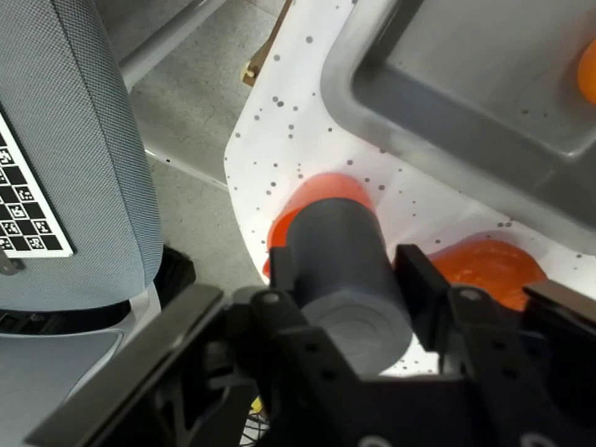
(1) What's the depth to point (274, 198) in centimeters? No need to be exact.
Solution: 26
(2) Tell me how far into the scene point (408, 87) sits, measured from the camera. Answer in centimeters. No need to be exact.
Solution: 26
(3) how far behind point (419, 39), depth-wise, is point (11, 197) in centimeters? No need to be exact.
Solution: 17
(4) Find the distance between point (173, 275) and the camera. Answer in centimeters. No need to be exact.
Solution: 98
(5) From where this photo was taken, how far away is point (90, 293) in centimeters? No need to be exact.
Solution: 51
(6) How far into the scene is point (483, 245), counting from the camera in centimeters? No need to be exact.
Solution: 24
